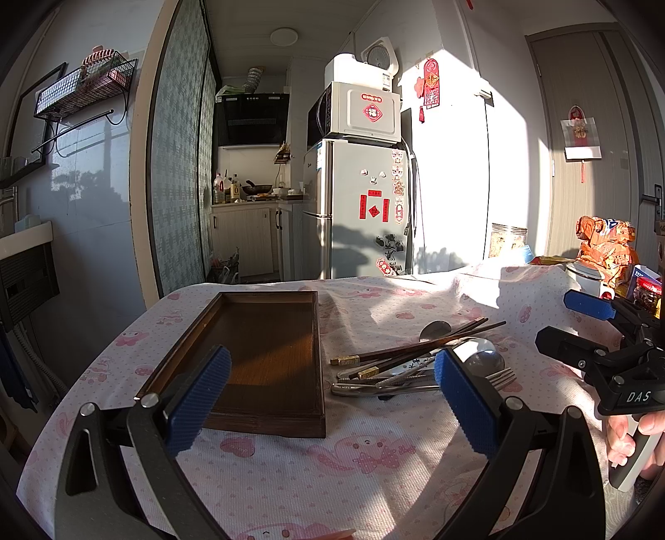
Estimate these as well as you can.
Q: Report the depth value at the fridge near (357, 207). Measure in cm. Format: JSON
A: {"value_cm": 99.2}
Q: How much distance separates the camera from the pink-patterned tablecloth near (332, 469)? Measure in cm. Format: JSON
A: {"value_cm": 15.1}
Q: Farther one, the spot at pixel (386, 403) or the spot at pixel (416, 238)? Format: JSON
A: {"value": "spot at pixel (416, 238)"}
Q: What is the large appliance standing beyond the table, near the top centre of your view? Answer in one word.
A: Fridge
Q: Find the depth of the empty dark wooden tray near (266, 344). Measure in cm. Format: JSON
A: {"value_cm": 30.4}
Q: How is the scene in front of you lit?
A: Bright sunlight with strong shadows
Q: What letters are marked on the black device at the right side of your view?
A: The black device is marked with the letters "DAS".
